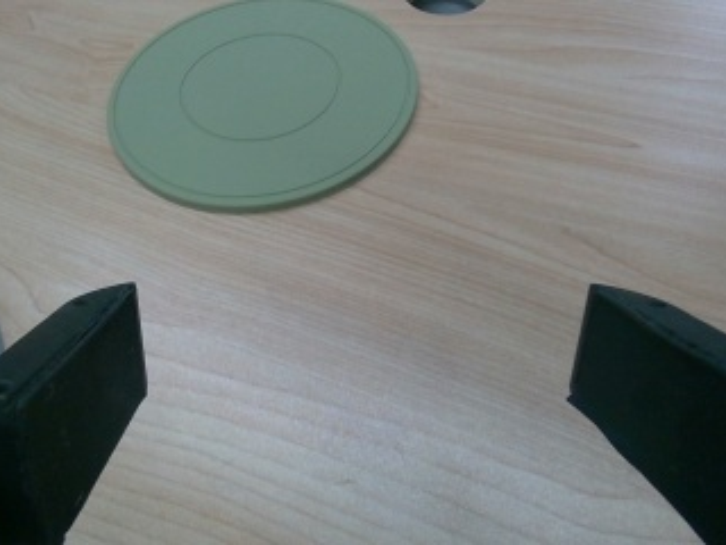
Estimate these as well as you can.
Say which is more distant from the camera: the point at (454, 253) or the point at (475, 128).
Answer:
That would be the point at (475, 128).
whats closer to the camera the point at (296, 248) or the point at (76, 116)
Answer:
The point at (296, 248) is closest.
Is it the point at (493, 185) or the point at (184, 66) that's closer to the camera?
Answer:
The closer one is the point at (493, 185).
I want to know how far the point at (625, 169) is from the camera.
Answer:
It's roughly 228 mm from the lens.
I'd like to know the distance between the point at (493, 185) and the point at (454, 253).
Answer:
Estimated: 41 mm.
